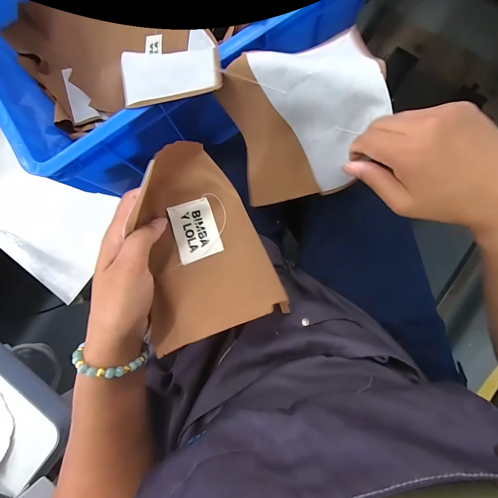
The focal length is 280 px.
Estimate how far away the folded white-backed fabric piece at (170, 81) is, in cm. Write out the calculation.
Edge pixels: (122, 82), (220, 70)
Real span ≈ 12.0 cm
Apparent span = sqrt((220 - 122)^2 + (82 - 70)^2) = 99 px
Distance from the camera = focal length * real span / apparent span = 280 * 12.0 / 99 = 33.9 cm
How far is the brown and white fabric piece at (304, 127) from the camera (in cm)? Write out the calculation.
Edge pixels: (222, 107), (381, 67)
Real span ≈ 19.0 cm
Apparent span = sqrt((381 - 222)^2 + (107 - 67)^2) = 164 px
Distance from the camera = focal length * real span / apparent span = 280 * 19.0 / 164 = 32.4 cm
